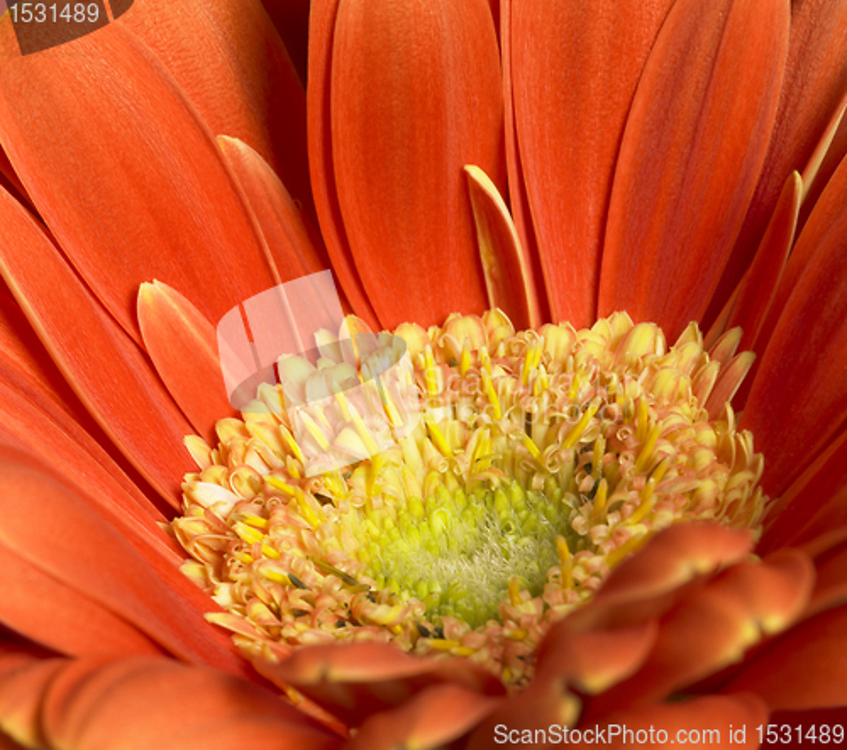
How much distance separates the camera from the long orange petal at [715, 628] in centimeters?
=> 6.8cm.
